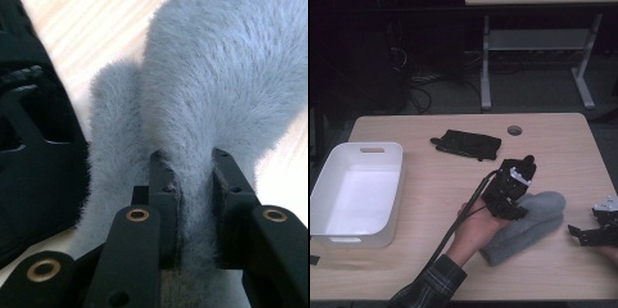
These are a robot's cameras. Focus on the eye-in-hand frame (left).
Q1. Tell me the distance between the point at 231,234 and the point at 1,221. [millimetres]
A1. About 132 mm, straight-line.

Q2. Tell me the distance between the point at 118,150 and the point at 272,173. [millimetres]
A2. About 121 mm, straight-line.

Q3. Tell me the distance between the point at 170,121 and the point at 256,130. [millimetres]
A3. About 48 mm, straight-line.

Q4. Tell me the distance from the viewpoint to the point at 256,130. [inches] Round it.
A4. Somewhere near 5 in.

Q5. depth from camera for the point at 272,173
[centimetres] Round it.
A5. 20 cm.

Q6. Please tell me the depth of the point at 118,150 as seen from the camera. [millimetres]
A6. 137 mm or so.

